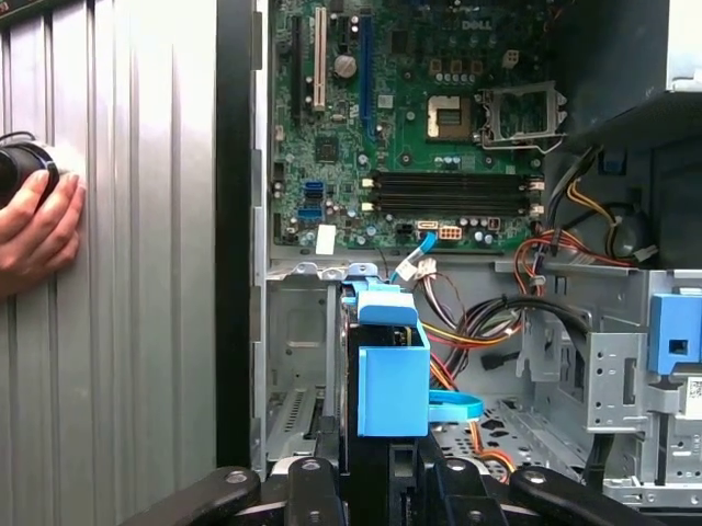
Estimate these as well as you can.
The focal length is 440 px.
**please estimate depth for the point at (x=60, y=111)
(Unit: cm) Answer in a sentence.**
The range from the camera to the point at (x=60, y=111) is 40.5 centimeters.

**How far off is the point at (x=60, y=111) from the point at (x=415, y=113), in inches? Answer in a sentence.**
Between the point at (x=415, y=113) and the point at (x=60, y=111), the distance is 13.1 inches.

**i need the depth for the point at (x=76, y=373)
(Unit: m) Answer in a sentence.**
From where the picture was taken, the point at (x=76, y=373) is about 0.416 meters away.

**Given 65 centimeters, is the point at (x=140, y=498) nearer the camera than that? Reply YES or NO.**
YES

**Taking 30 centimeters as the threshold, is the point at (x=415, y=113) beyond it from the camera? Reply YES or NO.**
YES

